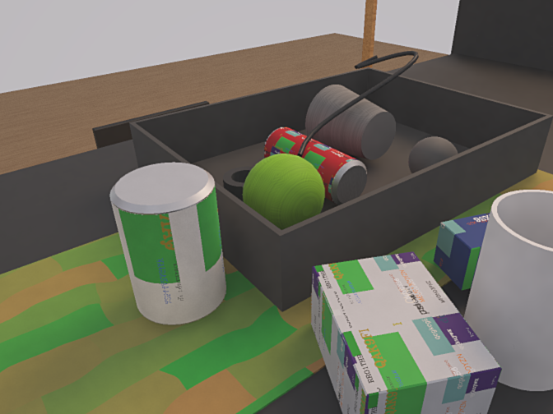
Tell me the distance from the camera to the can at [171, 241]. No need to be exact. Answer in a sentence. Measured from the camera, the can at [171, 241] is 31 centimetres away.
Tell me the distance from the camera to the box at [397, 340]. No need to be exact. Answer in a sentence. Measured from the camera, the box at [397, 340] is 26 centimetres away.
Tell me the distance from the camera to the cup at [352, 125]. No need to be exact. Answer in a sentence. Measured from the camera, the cup at [352, 125] is 55 centimetres away.
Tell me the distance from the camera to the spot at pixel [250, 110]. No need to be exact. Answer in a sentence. Measured from the camera, the spot at pixel [250, 110] is 63 centimetres away.
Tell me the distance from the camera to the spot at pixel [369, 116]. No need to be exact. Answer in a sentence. Measured from the camera, the spot at pixel [369, 116] is 54 centimetres away.
